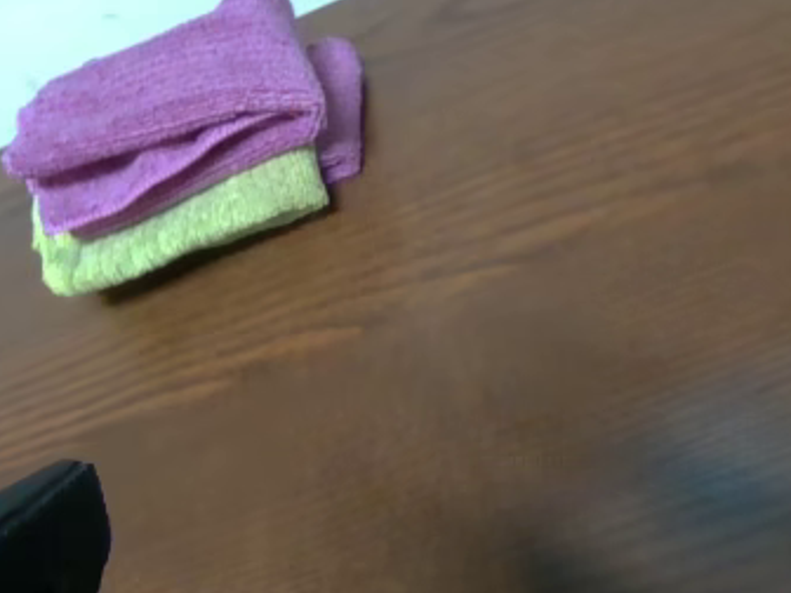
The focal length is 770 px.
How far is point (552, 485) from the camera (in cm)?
25.0
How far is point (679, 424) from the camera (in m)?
0.250
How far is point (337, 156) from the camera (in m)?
0.408
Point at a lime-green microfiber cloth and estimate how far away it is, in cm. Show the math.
Location: (264, 196)
Opposite edges: (40, 253), (326, 192)
Span in the image = √((326 - 40)² + (253 - 192)²) = 292 px
Actual span ≈ 14.1 cm
Depth = focal length · actual span / span in the image = 770 · 14.1 / 292 = 37.2 cm
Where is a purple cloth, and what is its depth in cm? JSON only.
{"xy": [187, 109], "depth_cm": 35.6}
